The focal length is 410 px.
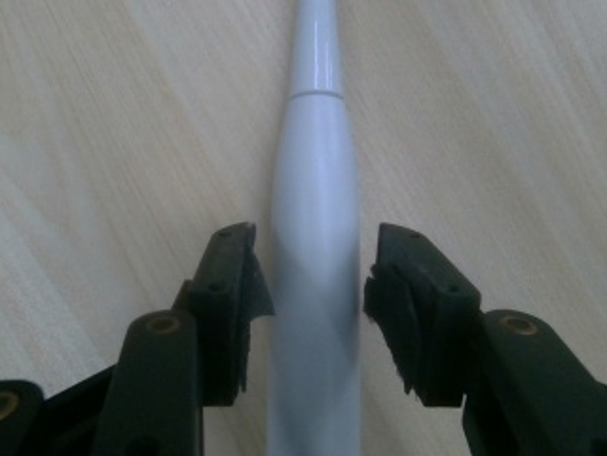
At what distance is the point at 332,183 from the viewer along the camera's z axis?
0.304 ft

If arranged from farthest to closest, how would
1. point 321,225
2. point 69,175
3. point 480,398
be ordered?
point 69,175 > point 321,225 > point 480,398

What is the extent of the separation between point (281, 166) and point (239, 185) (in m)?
0.032

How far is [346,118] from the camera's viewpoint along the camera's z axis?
0.098m

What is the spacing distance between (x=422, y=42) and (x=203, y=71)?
6.9 cm

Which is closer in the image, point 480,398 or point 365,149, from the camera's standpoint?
point 480,398

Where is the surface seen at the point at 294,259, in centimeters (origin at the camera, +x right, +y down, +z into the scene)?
(-0.2, 0.7, 9.2)

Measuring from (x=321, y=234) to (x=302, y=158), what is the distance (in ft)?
0.058

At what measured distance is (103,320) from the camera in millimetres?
118

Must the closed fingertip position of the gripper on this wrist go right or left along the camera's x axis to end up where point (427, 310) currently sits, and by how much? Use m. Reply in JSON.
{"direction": "right", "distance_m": 0.021}

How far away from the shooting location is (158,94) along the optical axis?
0.399ft

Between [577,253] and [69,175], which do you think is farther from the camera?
[577,253]

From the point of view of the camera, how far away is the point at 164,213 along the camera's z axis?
0.121 meters

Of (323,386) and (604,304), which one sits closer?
(323,386)

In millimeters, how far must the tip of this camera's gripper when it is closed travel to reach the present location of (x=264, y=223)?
21

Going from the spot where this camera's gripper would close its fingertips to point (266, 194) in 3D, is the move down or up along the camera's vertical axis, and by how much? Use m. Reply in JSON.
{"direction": "up", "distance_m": 0.019}

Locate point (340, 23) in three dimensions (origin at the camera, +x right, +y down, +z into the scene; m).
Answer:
(0.011, -0.064, 0.130)

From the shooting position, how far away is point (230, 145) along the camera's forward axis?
12.4 centimetres

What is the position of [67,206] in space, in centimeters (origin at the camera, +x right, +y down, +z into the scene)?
(-7.0, -0.6, 11.7)

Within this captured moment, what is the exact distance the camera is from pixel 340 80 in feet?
0.327

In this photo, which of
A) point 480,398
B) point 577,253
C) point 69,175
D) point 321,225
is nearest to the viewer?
point 480,398

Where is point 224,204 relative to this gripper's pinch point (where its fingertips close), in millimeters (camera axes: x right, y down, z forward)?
(-25, -16, 11)

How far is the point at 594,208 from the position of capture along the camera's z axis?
0.458 ft

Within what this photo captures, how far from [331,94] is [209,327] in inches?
2.32

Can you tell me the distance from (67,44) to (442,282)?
0.123 m

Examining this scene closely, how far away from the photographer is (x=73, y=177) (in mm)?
118

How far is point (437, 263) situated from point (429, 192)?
55 mm
